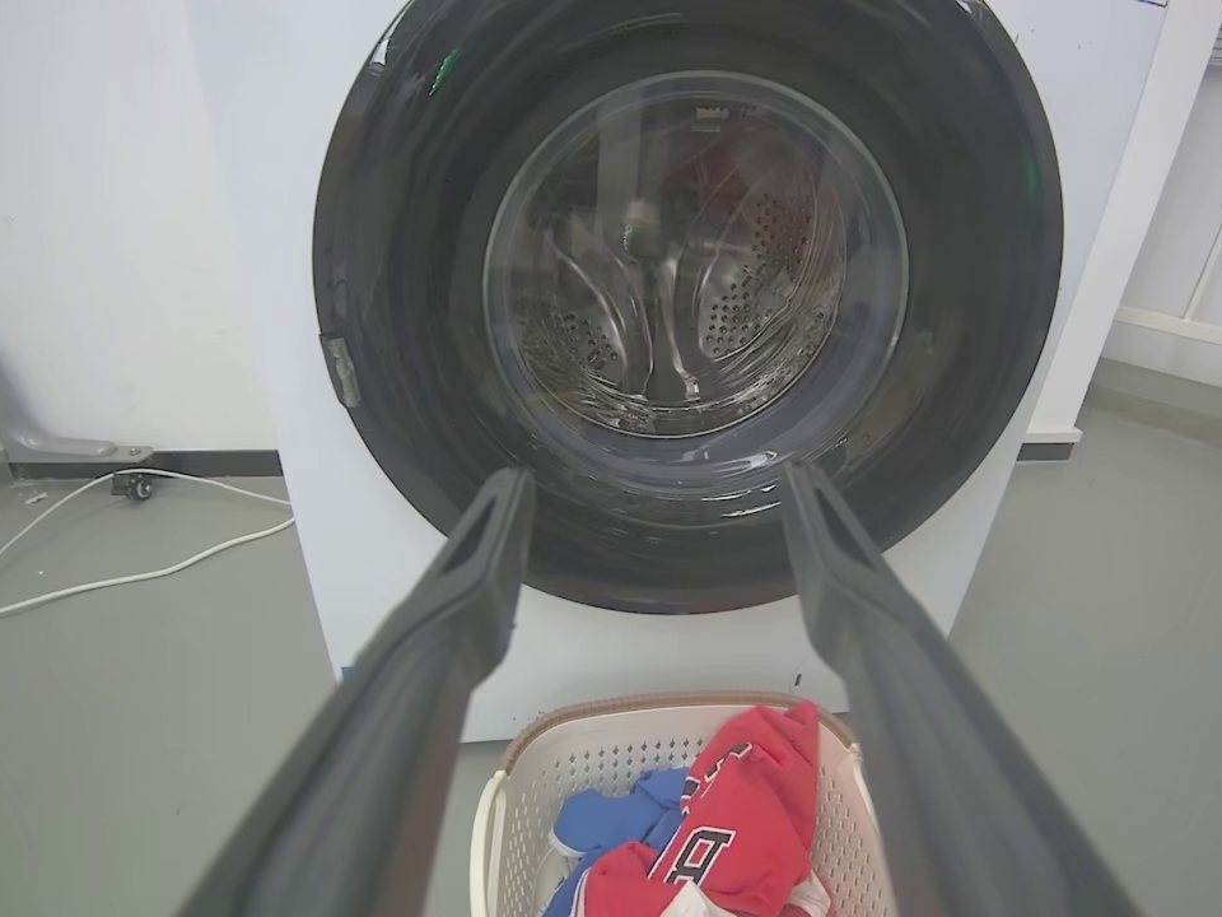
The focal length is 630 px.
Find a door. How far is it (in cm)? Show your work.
Location: (385, 320)
Edges: (317, 307), (1050, 307)
Size in pixels = 1050 − 317 = 733 px
Physical size ≈ 48.4 cm
Depth = focal length × physical size / size in pixels = 630 × 48.4 / 733 = 41.6 cm
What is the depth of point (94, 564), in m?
0.867
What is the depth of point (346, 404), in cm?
41.0
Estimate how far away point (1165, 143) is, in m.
1.046
